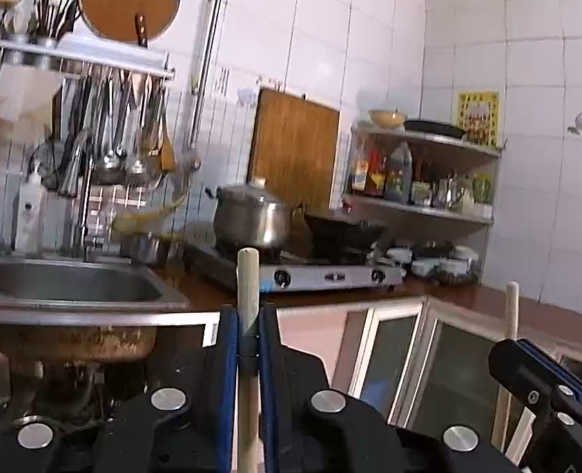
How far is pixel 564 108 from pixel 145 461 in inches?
83.70

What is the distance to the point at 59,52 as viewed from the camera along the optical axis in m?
1.061

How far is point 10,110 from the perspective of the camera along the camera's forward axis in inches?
37.32

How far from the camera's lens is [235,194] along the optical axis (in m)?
1.256

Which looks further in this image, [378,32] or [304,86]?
[378,32]

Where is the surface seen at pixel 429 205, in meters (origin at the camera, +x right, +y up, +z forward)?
(0.633, 0.136, 1.879)

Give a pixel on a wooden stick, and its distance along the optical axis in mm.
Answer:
[245, 465], 104 mm

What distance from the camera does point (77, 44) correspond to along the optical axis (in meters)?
1.119

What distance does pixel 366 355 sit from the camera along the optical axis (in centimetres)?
140.6

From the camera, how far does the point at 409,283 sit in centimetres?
172.1

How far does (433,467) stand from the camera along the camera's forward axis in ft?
0.228

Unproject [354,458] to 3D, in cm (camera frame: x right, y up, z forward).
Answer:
(1.2, -3.8, 6.6)

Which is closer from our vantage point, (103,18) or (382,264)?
(103,18)

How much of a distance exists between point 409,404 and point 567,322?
702 millimetres

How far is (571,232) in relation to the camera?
161.1cm

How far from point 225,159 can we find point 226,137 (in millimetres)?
84

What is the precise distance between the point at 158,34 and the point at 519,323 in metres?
1.600

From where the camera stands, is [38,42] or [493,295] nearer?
[38,42]
